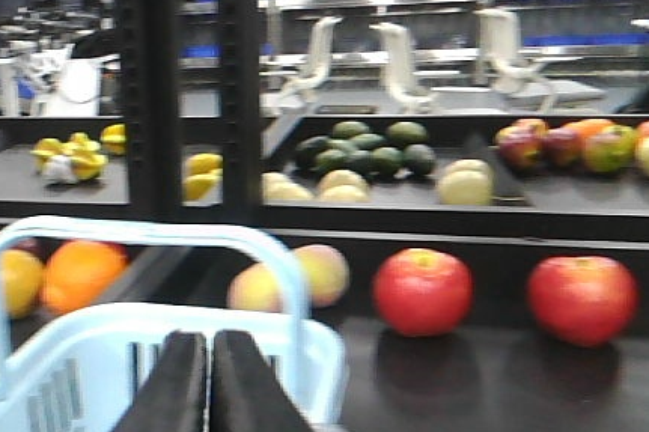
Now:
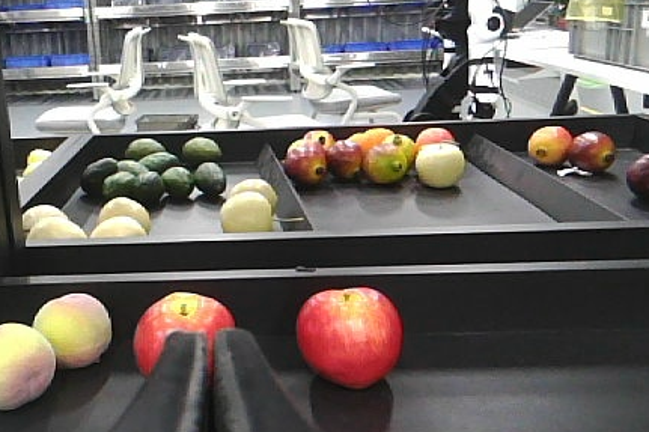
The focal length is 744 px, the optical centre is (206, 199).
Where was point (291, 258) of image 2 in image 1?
[517, 229]
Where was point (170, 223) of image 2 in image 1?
[383, 197]
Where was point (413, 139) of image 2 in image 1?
[635, 130]
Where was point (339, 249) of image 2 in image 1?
[564, 225]
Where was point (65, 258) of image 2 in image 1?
[301, 216]
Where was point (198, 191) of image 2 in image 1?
[406, 171]
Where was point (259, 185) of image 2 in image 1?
[476, 165]
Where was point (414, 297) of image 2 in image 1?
[645, 272]
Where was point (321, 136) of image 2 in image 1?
[534, 123]
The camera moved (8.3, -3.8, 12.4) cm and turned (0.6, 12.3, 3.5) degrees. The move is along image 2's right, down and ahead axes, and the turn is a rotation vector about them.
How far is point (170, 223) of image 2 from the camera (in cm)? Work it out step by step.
In image 1: (383, 197)
Lens distortion: small
With the camera's turn undone = (383, 197) rotated by (-0.6, -12.3, -3.5) degrees = (220, 199)
Parallax in x = 220 − 170 = 50 px
Pixels from centre = 220 − 206 = 14 px
Depth = (focal length × move right − pixels from centre × move ahead) / parallax = (744 × 8.3 − 14 × 12.4) / 50 = (6175.2 − 173.6) / 50 = 6001.6 / 50 = 120.0 cm
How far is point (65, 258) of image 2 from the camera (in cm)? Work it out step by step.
In image 1: (301, 216)
Lens distortion: small
With the camera's turn undone = (301, 216) rotated by (-0.6, -12.3, -3.5) degrees = (142, 223)
Parallax in x = 142 − 65 = 77 px
Pixels from centre = 142 − 206 = -64 px
Depth = (focal length × move right − pixels from centre × move ahead) / parallax = (744 × 8.3 − (-64) × 12.4) / 77 = (6175.2 − (-793.6)) / 77 = 6968.8 / 77 = 90.5 cm
